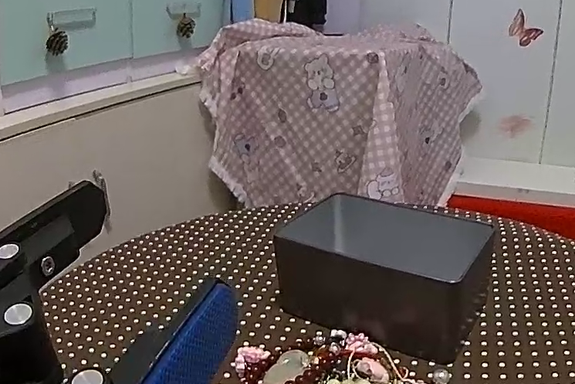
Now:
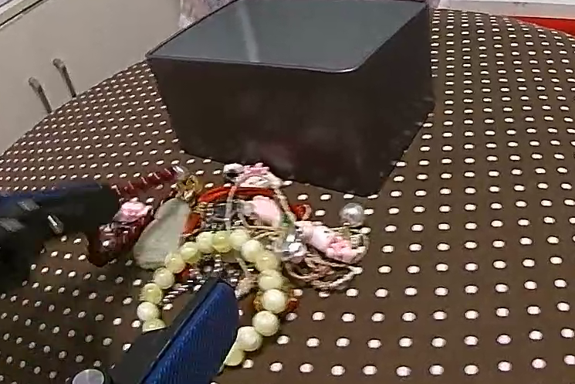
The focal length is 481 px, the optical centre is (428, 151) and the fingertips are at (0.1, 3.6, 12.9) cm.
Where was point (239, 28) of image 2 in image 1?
[331, 221]
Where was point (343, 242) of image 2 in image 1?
out of view
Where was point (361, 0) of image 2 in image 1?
[440, 217]
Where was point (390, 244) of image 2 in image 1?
out of view
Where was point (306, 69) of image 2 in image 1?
[418, 275]
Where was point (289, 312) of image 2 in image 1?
out of view
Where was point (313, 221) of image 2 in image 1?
[414, 379]
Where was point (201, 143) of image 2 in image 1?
[300, 307]
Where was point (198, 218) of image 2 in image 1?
[319, 368]
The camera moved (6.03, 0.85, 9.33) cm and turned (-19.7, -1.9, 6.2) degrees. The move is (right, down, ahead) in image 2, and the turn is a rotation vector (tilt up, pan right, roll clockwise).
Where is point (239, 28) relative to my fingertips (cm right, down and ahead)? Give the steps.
Match in image 1: (331, 221)
Lens distortion: too large to triangulate
Depth ≈ 24.4 cm
Right of the camera ≈ -10.4 cm
Down from the camera ≈ -6.7 cm
From the fingertips = (right, down, depth) - fingertips = (-10.4, -6.7, 24.4) - (0.1, 3.6, 12.9) = (-10.5, -10.3, 11.5) cm
Between the fingers? no
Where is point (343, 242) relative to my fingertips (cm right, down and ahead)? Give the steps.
Match in image 1: out of view, so can't triangulate
Depth ≈ 19.4 cm
Right of the camera = (x - centre x) × depth / focal length = (343 - 428) × 19.4 / 481 = -3.4 cm
Down from the camera = (y - centre y) × depth / focal length = (242 - 151) × 19.4 / 481 = 3.7 cm
From the fingertips = (right, down, depth) - fingertips = (-3.4, 3.7, 19.4) - (0.1, 3.6, 12.9) = (-3.5, 0.1, 6.5) cm
Between the fingers? no
